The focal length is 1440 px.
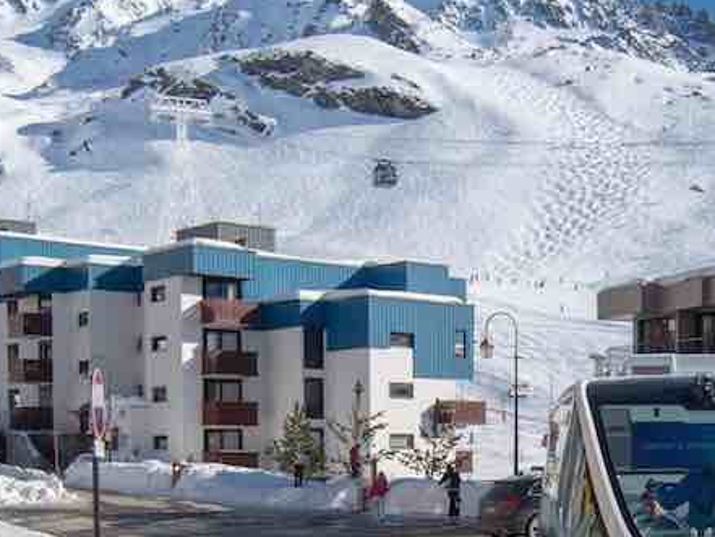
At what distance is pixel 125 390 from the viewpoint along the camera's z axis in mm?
73653

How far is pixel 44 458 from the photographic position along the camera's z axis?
75375mm

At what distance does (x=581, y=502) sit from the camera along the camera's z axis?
9.64m

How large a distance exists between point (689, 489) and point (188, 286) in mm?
61257

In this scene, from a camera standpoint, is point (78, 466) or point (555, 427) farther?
point (78, 466)

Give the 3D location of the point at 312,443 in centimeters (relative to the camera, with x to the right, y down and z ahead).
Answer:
(-166, 646, 5318)

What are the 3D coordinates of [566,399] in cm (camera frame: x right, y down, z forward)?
(161, 101, 1099)

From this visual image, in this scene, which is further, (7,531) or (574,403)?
(7,531)

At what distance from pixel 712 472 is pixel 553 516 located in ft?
4.89

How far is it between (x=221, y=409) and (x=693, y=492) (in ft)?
196

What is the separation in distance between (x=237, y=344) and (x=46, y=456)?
42.8ft

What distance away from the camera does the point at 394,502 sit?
1773 inches

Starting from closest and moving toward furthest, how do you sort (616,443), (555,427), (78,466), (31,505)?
(616,443), (555,427), (31,505), (78,466)

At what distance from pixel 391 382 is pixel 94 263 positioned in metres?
17.9

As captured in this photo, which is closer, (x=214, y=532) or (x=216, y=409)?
(x=214, y=532)

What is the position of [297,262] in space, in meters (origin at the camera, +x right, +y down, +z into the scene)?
(-3.15, -0.33, 76.84)

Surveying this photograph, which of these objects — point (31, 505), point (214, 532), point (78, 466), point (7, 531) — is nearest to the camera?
point (7, 531)

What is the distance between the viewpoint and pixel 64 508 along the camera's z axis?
4625 cm

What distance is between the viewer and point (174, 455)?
68.1m

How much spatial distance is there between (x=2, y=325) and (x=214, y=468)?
2741 cm

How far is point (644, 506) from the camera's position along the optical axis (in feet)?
30.1

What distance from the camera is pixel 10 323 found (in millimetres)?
77559

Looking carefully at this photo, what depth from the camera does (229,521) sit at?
40803mm
